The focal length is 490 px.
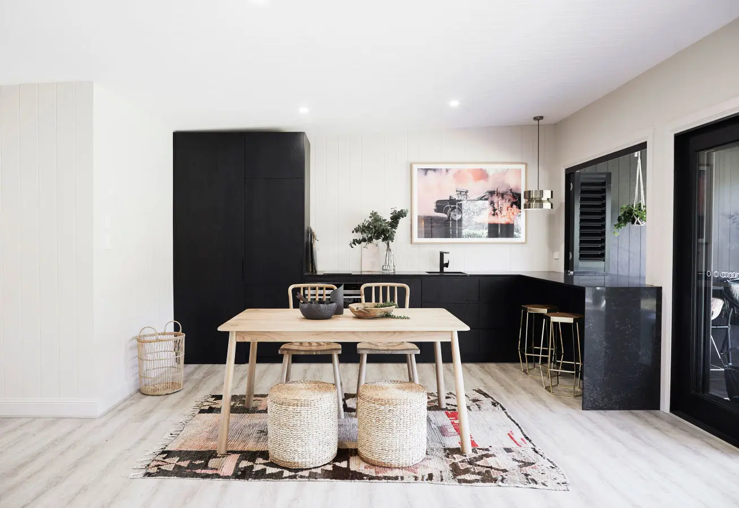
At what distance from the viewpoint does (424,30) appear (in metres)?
2.82

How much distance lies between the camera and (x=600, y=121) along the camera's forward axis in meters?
4.47

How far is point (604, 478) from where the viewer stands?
8.20 ft

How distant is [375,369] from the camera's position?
4.74 m

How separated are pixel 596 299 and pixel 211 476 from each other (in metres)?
2.78

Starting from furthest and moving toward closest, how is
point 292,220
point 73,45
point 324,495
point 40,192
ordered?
point 292,220 → point 40,192 → point 73,45 → point 324,495

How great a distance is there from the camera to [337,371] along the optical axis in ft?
10.9

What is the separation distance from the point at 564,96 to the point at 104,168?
3807 mm

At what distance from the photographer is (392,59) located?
327 centimetres

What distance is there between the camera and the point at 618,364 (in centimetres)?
354

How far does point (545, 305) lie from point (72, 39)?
165 inches

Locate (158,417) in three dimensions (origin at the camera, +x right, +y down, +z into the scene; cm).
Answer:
(-148, 115, 340)

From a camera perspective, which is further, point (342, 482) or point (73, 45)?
point (73, 45)

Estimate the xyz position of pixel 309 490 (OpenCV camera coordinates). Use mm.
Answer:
(-290, 1153, 2363)

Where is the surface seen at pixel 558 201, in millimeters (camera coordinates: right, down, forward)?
(2086, -583, 5363)

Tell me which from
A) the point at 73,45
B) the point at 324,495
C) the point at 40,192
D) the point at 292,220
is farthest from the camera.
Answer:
the point at 292,220

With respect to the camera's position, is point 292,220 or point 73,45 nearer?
point 73,45

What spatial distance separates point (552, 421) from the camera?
3316mm

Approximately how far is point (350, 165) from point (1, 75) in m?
3.18

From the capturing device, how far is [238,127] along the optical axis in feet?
16.2

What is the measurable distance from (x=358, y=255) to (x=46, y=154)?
307 centimetres

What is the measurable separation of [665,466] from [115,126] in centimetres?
435
